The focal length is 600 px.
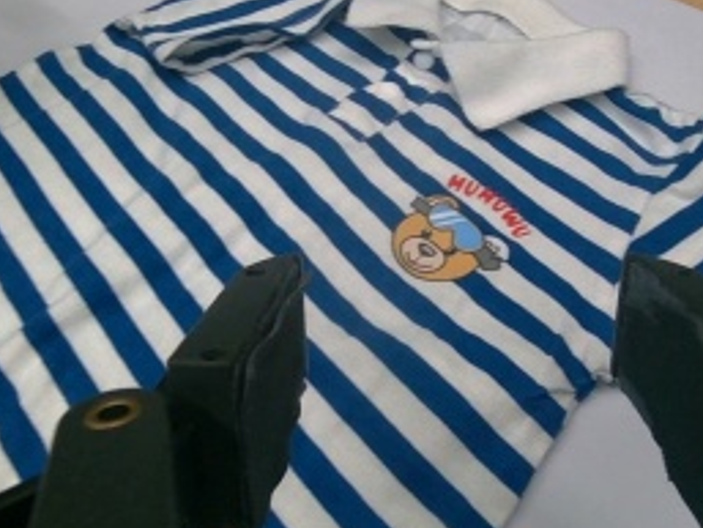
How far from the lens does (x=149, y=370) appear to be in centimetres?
18.3

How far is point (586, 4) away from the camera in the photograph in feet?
0.936

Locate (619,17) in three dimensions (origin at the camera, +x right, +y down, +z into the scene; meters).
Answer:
(0.131, -0.120, 0.276)

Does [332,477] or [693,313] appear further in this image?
[332,477]

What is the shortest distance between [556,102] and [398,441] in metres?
0.149

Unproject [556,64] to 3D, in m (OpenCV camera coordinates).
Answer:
(0.085, -0.082, 0.236)

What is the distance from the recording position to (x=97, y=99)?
0.864 feet

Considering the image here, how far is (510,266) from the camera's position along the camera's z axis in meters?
0.193

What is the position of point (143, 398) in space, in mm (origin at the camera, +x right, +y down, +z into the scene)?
(-23, 15, 70)

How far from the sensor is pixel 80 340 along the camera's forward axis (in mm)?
192

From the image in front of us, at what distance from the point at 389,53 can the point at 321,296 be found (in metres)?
0.132

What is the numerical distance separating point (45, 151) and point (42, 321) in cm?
8.4

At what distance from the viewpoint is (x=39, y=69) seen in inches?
11.15

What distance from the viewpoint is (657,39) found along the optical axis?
0.863 ft

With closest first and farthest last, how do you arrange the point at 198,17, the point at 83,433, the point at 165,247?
1. the point at 83,433
2. the point at 165,247
3. the point at 198,17

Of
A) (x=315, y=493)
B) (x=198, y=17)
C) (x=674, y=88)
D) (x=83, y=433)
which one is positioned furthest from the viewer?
(x=198, y=17)

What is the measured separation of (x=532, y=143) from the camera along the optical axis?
0.227 meters

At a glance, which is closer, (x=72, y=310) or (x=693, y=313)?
(x=693, y=313)

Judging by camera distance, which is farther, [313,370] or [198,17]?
[198,17]

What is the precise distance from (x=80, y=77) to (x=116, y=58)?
0.018m

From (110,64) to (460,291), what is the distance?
200 millimetres

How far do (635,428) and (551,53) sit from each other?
15.6 cm

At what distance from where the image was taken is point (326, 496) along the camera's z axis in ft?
0.509
